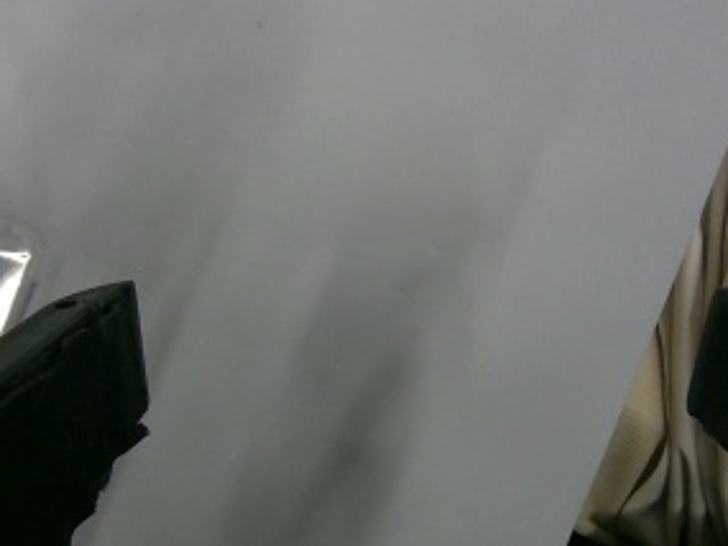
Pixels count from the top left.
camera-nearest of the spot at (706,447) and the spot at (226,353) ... The spot at (226,353).
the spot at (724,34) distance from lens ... 180 mm.
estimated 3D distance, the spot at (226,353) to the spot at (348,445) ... 45 mm.
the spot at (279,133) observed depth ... 162 mm.
